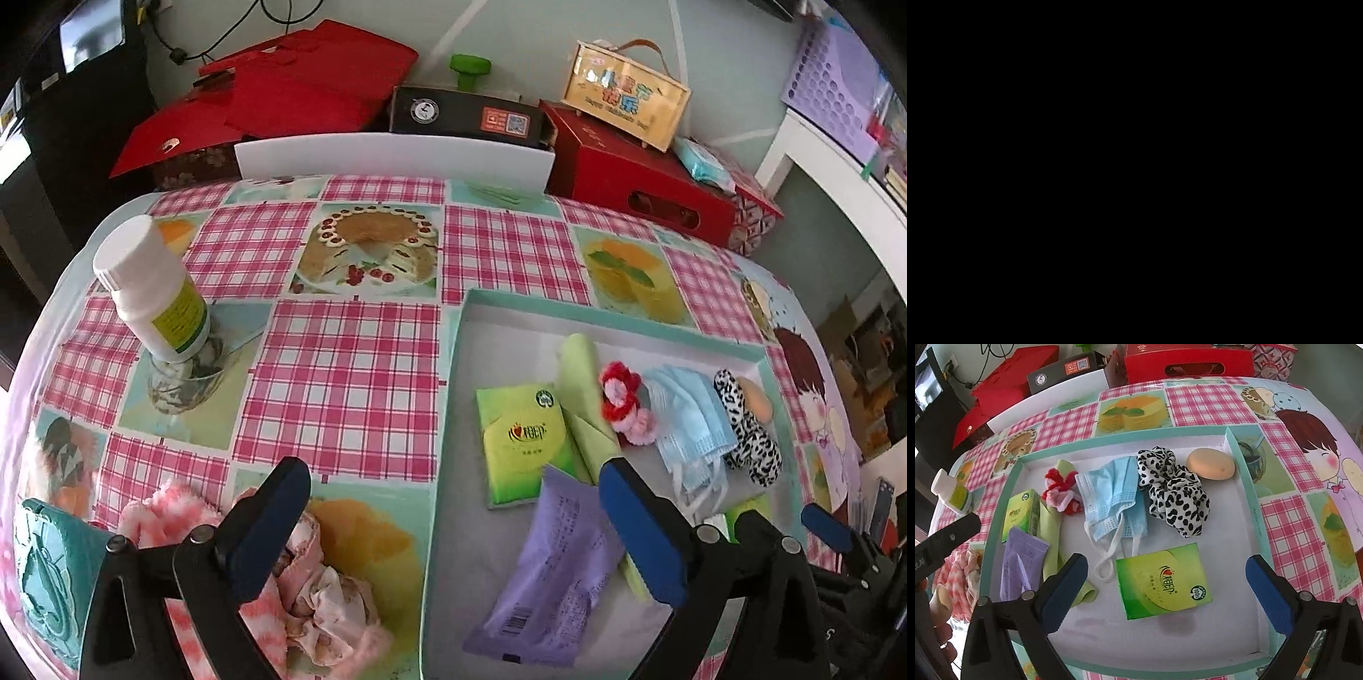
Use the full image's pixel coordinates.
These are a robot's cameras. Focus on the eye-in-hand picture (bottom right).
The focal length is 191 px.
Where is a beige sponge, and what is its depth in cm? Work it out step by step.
Position in the image: (1211, 464)
Edge pixels: (1186, 459), (1235, 468)
Span in pixels = √((1235 − 1186)² + (468 − 459)²) = 50 px
Physical span ≈ 4.8 cm
Distance from the camera = focal length × physical span ÷ span in pixels = 191 × 4.8 ÷ 50 = 18.3 cm
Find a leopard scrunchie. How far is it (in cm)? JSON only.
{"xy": [1174, 491], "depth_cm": 13.4}
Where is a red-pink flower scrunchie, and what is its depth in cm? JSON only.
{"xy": [1061, 491], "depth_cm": 16.5}
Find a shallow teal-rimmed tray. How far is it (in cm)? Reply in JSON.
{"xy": [1251, 498], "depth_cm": 15.2}
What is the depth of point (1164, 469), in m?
0.165
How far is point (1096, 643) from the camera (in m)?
0.119
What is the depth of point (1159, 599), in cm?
11.6
